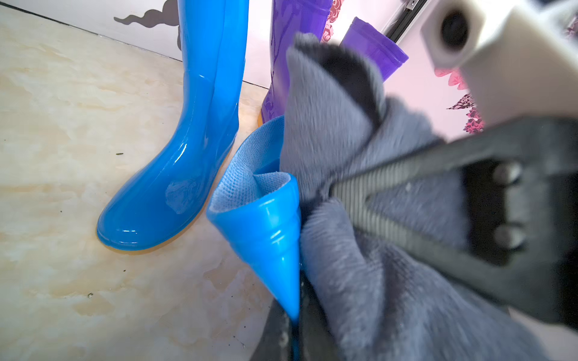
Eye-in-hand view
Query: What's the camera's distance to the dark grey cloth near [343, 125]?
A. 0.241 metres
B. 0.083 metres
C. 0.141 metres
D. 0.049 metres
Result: B
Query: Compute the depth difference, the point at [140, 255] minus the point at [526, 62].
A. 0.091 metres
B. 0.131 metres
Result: B
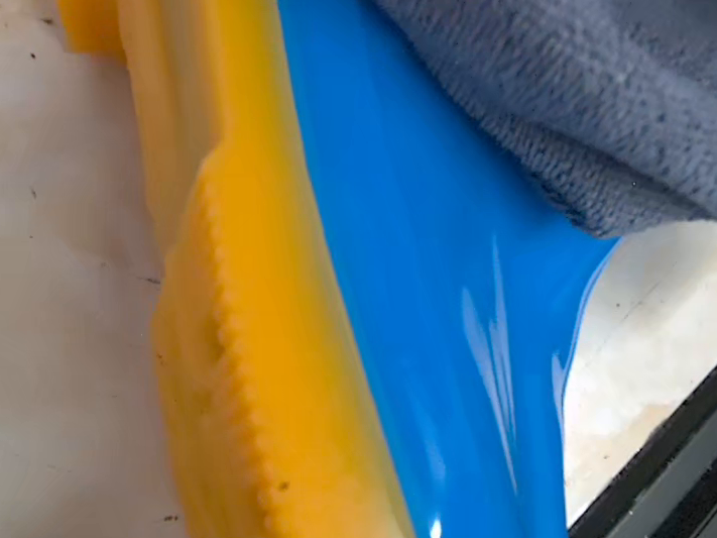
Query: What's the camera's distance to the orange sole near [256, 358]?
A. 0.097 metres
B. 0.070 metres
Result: B
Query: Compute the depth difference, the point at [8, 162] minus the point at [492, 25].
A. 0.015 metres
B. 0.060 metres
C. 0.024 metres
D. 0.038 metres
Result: B
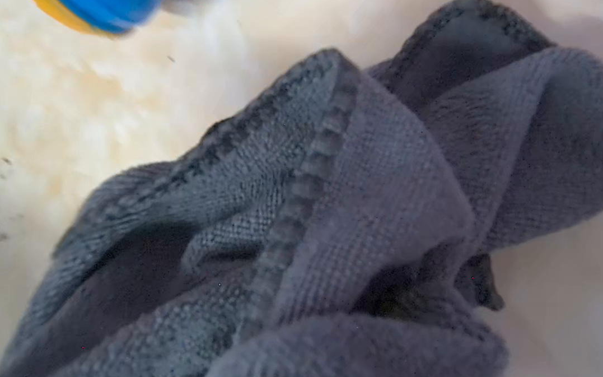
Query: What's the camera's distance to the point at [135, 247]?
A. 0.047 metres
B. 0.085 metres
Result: B
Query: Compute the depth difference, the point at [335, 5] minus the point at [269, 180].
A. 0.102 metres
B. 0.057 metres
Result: B
